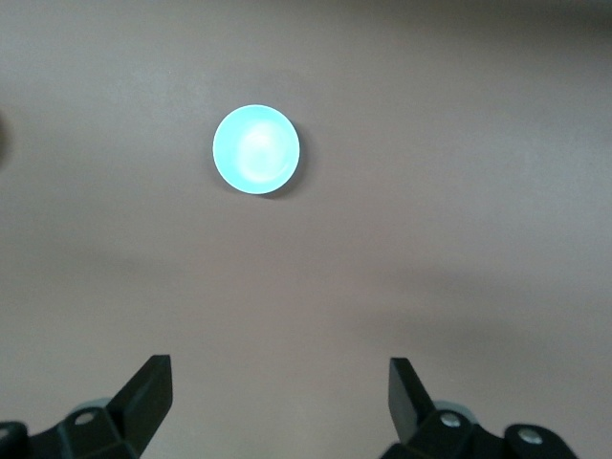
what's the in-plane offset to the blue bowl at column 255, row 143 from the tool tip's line Left: 0.063 m; up: 0.143 m.
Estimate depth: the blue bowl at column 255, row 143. About 0.545 m.
